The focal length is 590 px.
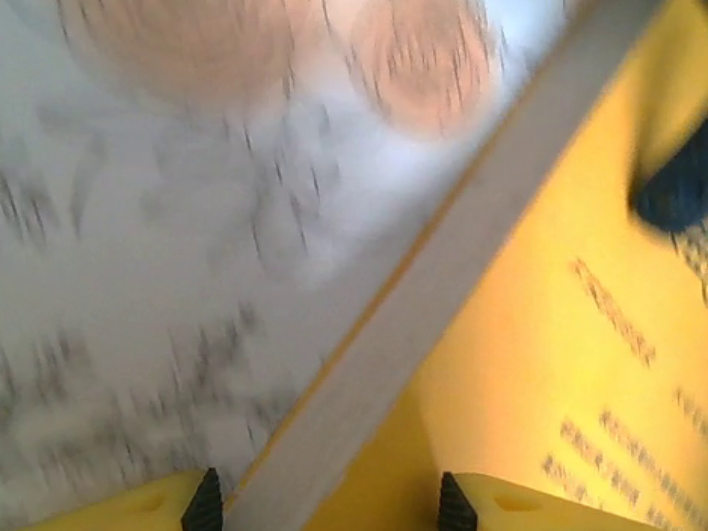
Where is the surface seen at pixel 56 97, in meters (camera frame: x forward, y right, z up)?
(0.075, -0.039, 0.022)

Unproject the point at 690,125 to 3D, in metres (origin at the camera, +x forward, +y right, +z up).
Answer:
(0.110, 0.061, 0.025)

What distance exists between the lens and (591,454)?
4.57 inches

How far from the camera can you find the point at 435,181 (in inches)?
4.29

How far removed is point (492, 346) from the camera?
101 millimetres

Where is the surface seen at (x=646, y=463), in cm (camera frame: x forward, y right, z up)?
(12.7, 6.2, -4.2)

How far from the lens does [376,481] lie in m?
0.09

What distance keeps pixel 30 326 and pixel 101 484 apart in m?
0.03

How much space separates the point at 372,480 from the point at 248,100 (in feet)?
0.20

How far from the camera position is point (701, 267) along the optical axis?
4.95 inches

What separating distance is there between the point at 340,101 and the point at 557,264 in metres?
0.05

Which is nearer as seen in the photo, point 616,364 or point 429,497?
point 429,497

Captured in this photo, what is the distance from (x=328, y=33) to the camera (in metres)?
0.09

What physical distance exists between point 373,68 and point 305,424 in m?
0.06

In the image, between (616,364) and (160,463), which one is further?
(616,364)

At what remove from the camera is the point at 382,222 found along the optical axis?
10.4 cm

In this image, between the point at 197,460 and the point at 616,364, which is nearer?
the point at 197,460

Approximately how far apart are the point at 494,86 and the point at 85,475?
0.318ft

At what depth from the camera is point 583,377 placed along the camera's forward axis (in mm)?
113

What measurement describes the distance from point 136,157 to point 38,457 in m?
0.04

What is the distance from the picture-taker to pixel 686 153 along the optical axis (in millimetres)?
108
